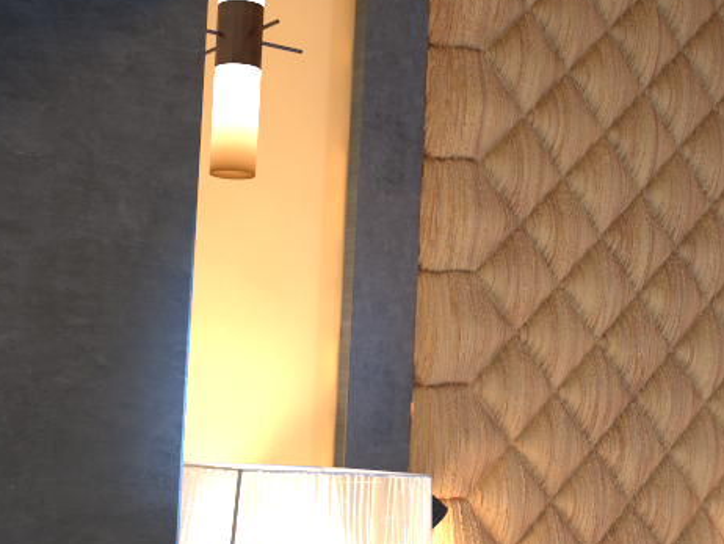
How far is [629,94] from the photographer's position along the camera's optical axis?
399cm

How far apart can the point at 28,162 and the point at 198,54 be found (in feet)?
0.96

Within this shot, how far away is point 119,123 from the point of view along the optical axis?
5.94 ft

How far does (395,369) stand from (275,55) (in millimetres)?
832

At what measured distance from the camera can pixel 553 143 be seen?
3829mm

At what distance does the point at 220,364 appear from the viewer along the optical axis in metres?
3.28

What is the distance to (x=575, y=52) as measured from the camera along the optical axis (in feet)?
12.8

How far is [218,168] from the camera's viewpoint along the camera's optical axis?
254 cm

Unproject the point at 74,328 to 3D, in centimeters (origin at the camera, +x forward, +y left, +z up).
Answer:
(175, 37, -7)

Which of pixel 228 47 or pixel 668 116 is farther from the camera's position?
pixel 668 116

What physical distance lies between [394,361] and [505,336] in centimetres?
35

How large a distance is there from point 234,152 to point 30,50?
2.68ft

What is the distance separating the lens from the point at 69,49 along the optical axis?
1777 mm

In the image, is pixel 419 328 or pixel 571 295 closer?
pixel 419 328

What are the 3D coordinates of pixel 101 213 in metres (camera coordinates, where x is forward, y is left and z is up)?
(1.78, 0.34, 0.07)

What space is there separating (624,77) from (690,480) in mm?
1169

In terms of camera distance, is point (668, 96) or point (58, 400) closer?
point (58, 400)

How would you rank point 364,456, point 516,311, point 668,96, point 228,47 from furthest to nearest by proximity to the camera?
1. point 668,96
2. point 516,311
3. point 364,456
4. point 228,47

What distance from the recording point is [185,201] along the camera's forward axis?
6.09ft

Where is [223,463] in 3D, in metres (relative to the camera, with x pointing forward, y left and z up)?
(3.08, 0.31, -0.43)

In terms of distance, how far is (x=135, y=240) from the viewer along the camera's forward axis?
181cm

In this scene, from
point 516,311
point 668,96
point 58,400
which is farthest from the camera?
point 668,96

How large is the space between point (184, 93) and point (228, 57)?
0.71m
